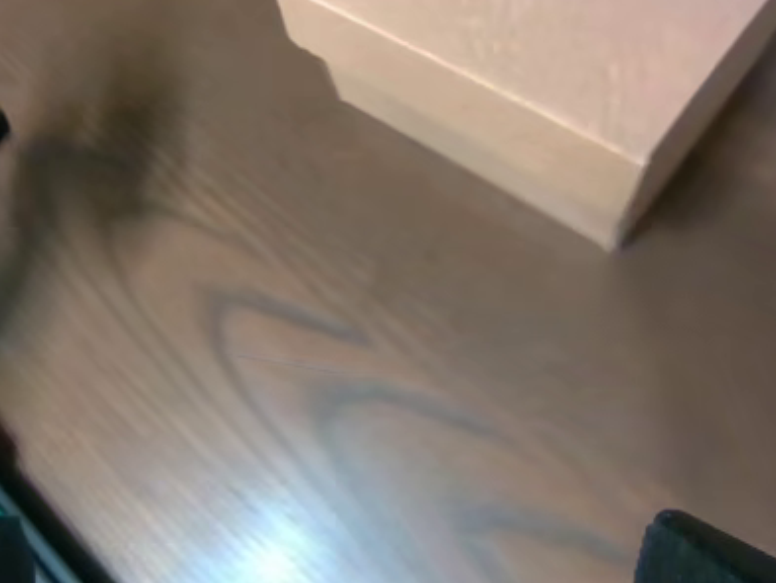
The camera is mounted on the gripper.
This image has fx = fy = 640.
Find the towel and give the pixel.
Not in the image
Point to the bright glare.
<267, 570>
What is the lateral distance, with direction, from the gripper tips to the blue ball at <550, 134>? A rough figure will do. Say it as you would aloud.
Blue ball not visible
